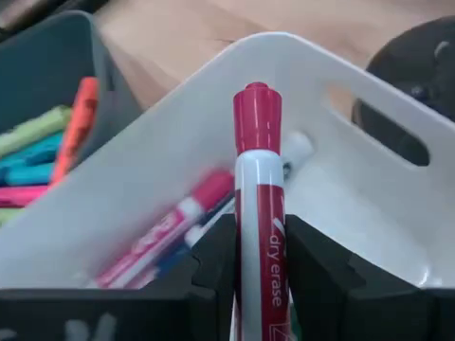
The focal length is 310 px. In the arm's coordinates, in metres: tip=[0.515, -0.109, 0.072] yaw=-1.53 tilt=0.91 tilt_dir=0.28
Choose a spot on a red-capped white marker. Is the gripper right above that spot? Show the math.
Red-capped white marker: pixel (257, 189)
Going straight down, the gripper lands at: (261, 223)
Gap right in the image: about 0.003 m
Gap up in the image: about 0.003 m
Image right, in the arm's axes = (cos(yaw), sin(yaw)) = (cos(-1.53), sin(-1.53)) = (0.041, -0.999)
Image up, in the arm's axes = (-sin(yaw), cos(yaw)) = (0.999, 0.041)
Move = gap right * image right + gap up * image up = 0.003 * (0.041, -0.999) + 0.003 * (0.999, 0.041) = (0.003, -0.003) m
Target = tip + move = (0.515, -0.109) + (0.003, -0.003) = (0.518, -0.112) m
Length of the move = sqrt(0.003^2 + (-0.003)^2) = 0.004 m
Lined up (within 0.02 m)? 0.004 < 0.02, so yes
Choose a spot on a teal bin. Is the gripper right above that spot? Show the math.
Teal bin: pixel (11, 104)
Going straight down, the gripper lands at: (261, 223)
Gap right in the image: about -0.207 m
Gap up in the image: about 0.132 m
Image right, in the arm's axes = (cos(yaw), sin(yaw)) = (cos(-1.53), sin(-1.53)) = (0.041, -0.999)
Image up, in the arm's axes = (-sin(yaw), cos(yaw)) = (0.999, 0.041)
Move = gap right * image right + gap up * image up = -0.207 * (0.041, -0.999) + 0.132 * (0.999, 0.041) = (0.123, 0.212) m
Target = tip + move = (0.515, -0.109) + (0.123, 0.212) = (0.638, 0.103) m
Length of the move = sqrt(0.123^2 + 0.212^2) = 0.245 m
Lined up (within 0.02 m)? 0.245 >= 0.02, so no
